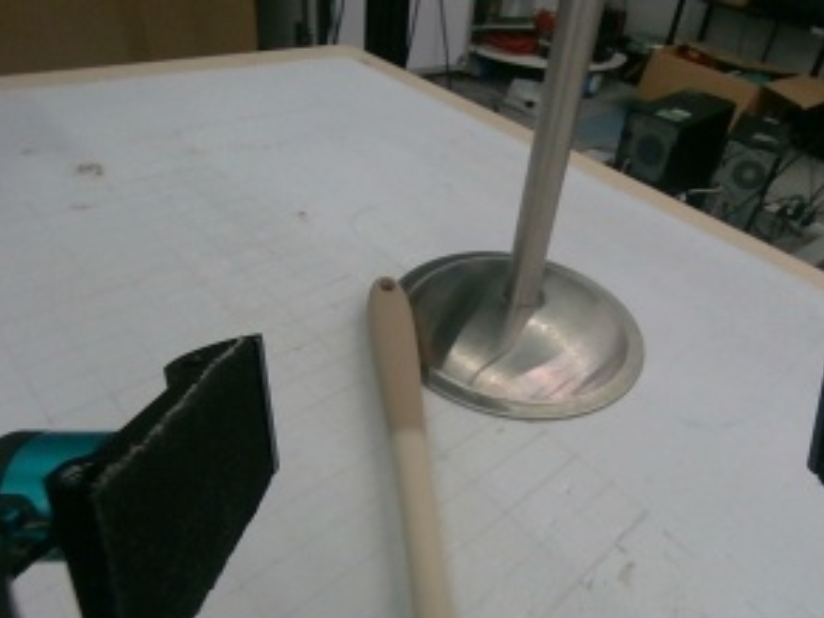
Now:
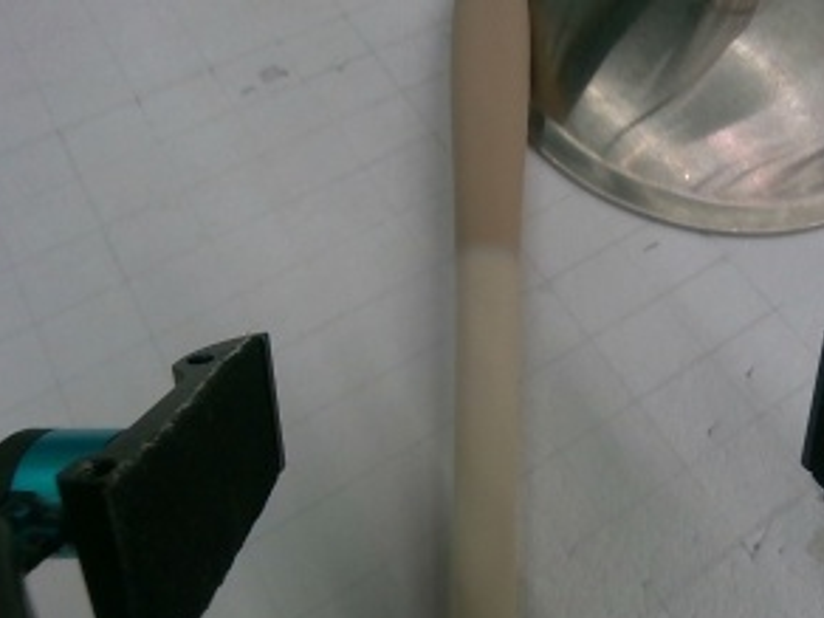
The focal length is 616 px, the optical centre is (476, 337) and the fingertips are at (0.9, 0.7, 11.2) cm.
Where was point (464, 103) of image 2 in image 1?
[382, 359]
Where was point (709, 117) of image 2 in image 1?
[526, 362]
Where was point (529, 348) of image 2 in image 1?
[438, 491]
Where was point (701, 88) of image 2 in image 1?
[518, 347]
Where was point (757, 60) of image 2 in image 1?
[546, 331]
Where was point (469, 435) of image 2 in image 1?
[411, 532]
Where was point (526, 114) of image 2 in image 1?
[418, 363]
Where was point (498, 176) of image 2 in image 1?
[408, 394]
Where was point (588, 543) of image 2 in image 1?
[491, 594]
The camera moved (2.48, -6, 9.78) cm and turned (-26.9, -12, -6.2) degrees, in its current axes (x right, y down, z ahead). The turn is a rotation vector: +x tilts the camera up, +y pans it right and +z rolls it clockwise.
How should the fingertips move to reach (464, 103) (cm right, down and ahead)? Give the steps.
In image 1: (382, 359)
Lens distortion: small
Corrected for the turn = (382, 359) rotated by (26.9, 12, 6.2) degrees = (526, 48)
Disparity in x = 526 - 464 = 62 px
Pixels from centre = 526 - 476 = 50 px
Depth = (focal length * move right - pixels from centre * move ahead) / disparity = (616 * 2.48 - 50 * 9.78) / 62 = (1527.68 - 489) / 62 = 1038.68 / 62 = 16.8 cm
Right of the camera = (x - centre x) * depth / focal length = (464 - 476) * 16.8 / 616 = -0.3 cm
Down from the camera = (y - centre y) * depth / focal length = (103 - 337) * 16.8 / 616 = -6.4 cm
Offset = (right, down, depth) - fingertips = (-0.3, -6.4, 16.8) - (0.9, 0.7, 11.2) = (-1.2, -7.1, 5.6) cm
Between the fingers? no
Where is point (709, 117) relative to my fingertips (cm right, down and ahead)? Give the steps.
In image 1: (526, 362)
Lens distortion: small
Corrected for the turn = (526, 362) rotated by (26.9, 12, 6.2) degrees = (688, 63)
Disparity in y = 63 - 117 = -54 px
Pixels from centre = 63 - 337 = -274 px
Depth = (focal length * move down - pixels from centre * move ahead) / disparity = (616 * (-6) - (-274) * 9.78) / (-54) = (-3696 - (-2679.72)) / (-54) = -1016.28 / (-54) = 18.8 cm
Right of the camera = (x - centre x) * depth / focal length = (709 - 476) * 18.8 / 616 = 7.1 cm
Down from the camera = (y - centre y) * depth / focal length = (117 - 337) * 18.8 / 616 = -6.7 cm
Offset = (right, down, depth) - fingertips = (7.1, -6.7, 18.8) - (0.9, 0.7, 11.2) = (6.2, -7.4, 7.6) cm
Between the fingers? no
